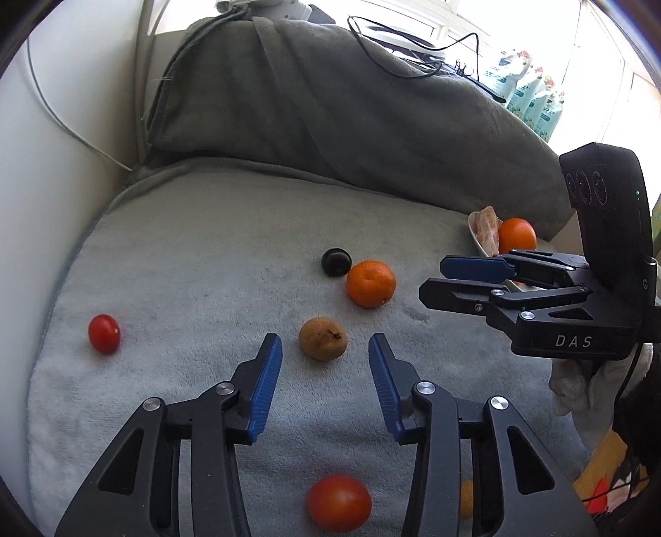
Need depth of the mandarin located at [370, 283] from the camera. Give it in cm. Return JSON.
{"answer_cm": 17.9}
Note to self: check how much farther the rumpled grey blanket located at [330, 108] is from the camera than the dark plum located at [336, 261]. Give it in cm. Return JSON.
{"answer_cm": 3.4}
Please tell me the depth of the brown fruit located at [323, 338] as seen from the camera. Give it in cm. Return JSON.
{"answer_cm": 14.4}
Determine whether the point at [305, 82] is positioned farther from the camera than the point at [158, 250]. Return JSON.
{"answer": true}
